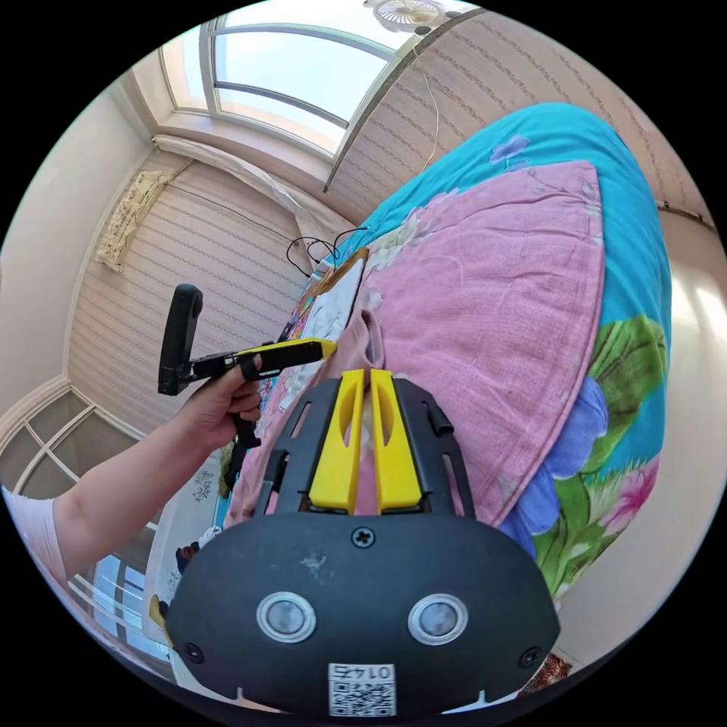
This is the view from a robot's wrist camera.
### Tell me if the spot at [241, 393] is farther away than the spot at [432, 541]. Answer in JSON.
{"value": true}

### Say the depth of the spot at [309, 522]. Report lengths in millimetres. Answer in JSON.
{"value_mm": 47}

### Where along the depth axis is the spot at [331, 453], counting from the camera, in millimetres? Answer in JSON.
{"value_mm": 73}

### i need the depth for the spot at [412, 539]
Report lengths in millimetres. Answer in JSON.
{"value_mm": 42}

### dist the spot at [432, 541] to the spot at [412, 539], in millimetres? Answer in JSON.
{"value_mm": 5}

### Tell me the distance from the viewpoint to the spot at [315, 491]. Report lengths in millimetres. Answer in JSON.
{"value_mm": 61}

